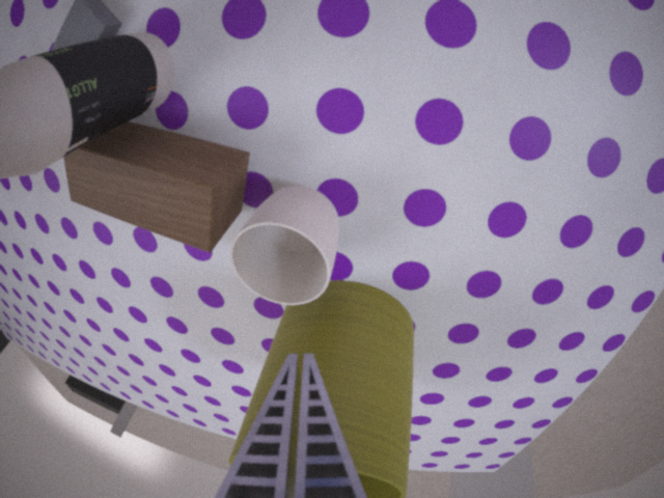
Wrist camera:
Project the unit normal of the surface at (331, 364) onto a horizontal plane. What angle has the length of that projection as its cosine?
0°
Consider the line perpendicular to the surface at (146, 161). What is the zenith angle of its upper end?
89°
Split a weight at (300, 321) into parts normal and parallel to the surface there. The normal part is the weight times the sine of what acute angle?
0°
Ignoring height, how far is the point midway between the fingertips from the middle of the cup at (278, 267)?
2.4 cm
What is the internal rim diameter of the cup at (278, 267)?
4.6 cm
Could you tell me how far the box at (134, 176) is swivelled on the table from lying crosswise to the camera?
15°
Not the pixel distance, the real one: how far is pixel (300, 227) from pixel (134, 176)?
8.2 cm
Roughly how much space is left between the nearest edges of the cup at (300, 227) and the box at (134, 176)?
1.0 cm
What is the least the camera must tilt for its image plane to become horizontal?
37°
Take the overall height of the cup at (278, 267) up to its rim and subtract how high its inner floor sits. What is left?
3.9 cm
